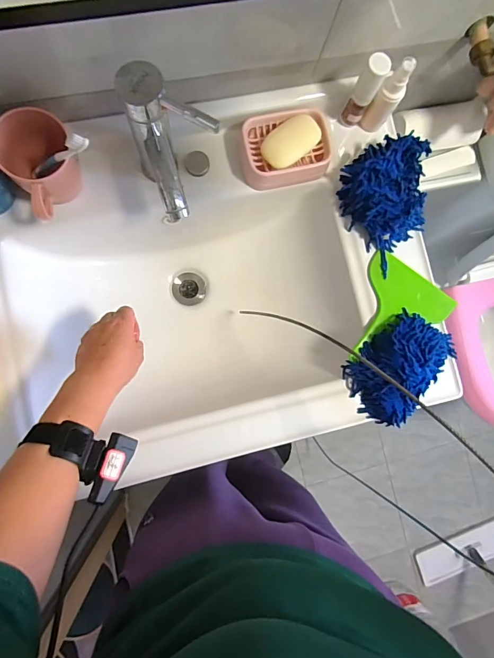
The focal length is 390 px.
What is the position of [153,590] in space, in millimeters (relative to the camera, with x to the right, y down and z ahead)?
(-81, 228, 336)

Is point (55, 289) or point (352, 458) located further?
point (352, 458)

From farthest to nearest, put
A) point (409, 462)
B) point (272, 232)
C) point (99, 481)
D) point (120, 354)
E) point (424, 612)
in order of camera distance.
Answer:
point (409, 462)
point (424, 612)
point (272, 232)
point (120, 354)
point (99, 481)

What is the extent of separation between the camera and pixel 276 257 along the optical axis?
653 mm

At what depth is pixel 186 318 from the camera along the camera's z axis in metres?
0.669

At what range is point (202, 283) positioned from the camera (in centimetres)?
68.9

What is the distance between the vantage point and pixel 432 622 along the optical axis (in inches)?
44.38

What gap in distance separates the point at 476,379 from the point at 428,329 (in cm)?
55.9

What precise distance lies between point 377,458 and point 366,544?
274 mm

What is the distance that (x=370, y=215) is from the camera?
21.01 inches

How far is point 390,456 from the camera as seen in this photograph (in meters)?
1.337

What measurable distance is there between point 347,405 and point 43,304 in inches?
18.38

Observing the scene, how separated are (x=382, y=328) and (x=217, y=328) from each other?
0.274 m

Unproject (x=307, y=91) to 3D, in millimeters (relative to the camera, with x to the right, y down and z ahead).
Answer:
(83, -326, 531)

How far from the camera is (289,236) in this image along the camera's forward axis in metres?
0.635

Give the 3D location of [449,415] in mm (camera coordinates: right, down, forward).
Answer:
(713, 303, 1360)

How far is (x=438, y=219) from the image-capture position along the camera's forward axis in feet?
3.431

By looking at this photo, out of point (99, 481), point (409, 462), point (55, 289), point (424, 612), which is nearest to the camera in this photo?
point (99, 481)

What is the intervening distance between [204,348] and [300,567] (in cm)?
41.2

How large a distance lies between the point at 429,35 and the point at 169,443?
645mm

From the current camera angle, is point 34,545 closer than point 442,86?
Yes

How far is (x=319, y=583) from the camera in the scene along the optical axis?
0.953 ft

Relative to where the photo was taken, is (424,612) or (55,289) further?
(424,612)
